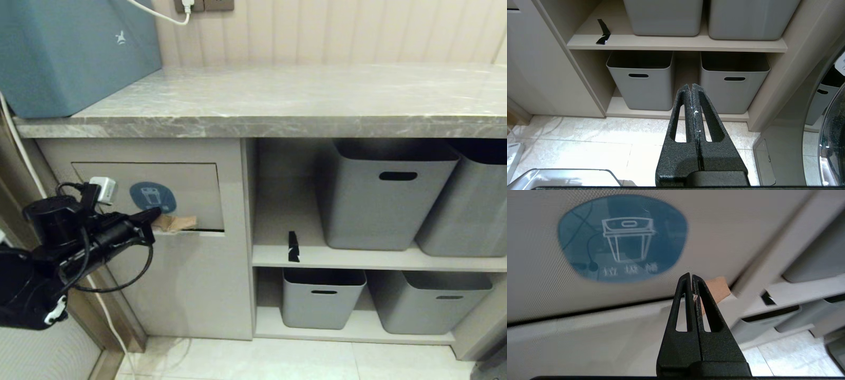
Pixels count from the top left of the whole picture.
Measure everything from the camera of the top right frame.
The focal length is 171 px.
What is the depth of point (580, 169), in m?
0.544
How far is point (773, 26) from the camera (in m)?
0.541
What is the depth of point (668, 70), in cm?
68.4
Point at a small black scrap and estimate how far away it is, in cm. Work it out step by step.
Location: (605, 35)
Endpoints: (602, 44), (604, 22)
Apparent size = √((604 − 602)² + (44 − 22)²) = 22 px
Physical size ≈ 8.2 cm
Depth = focal length × physical size ÷ apparent size = 171 × 8.2 ÷ 22 = 63.7 cm
